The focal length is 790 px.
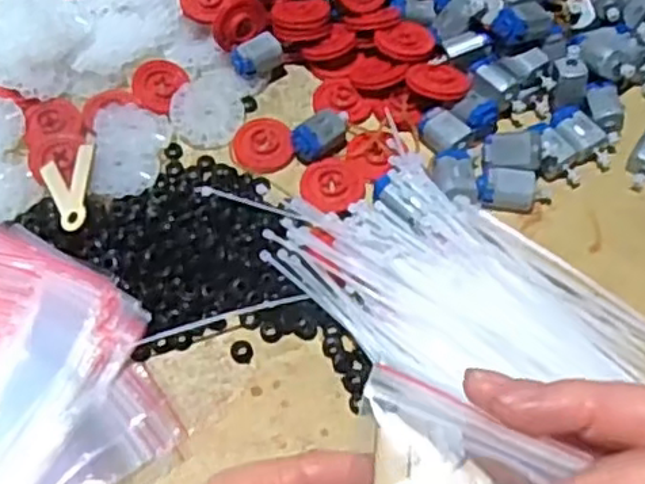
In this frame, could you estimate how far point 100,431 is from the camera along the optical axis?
13.03 inches

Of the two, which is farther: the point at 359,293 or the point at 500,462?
the point at 359,293

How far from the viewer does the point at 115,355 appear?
1.129 ft

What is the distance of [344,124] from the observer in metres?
0.416

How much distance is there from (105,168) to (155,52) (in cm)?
8.5

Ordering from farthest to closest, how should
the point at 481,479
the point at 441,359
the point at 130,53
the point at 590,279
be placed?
the point at 130,53, the point at 590,279, the point at 441,359, the point at 481,479

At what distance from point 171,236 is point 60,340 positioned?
69mm

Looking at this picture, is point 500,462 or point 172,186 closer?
point 500,462

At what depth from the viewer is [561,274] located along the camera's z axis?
0.379m

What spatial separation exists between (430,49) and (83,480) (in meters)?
0.282

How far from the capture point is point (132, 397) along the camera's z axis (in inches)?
13.41

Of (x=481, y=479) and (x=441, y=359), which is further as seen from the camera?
(x=441, y=359)

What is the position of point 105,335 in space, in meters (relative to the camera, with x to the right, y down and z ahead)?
(-0.096, 0.041, 0.343)

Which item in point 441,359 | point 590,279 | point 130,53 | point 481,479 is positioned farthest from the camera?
point 130,53

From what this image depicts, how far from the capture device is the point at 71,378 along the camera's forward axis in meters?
0.336

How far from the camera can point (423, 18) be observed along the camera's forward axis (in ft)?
1.484

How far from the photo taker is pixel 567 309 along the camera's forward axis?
367 millimetres

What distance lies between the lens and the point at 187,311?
357 mm

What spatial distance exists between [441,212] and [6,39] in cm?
24.8

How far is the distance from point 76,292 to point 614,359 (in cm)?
23.7

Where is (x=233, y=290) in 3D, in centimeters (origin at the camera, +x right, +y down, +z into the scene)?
(-4.1, 2.2, 36.1)

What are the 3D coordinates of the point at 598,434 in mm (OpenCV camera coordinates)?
(75, 53, 224)

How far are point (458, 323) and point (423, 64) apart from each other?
6.02 inches
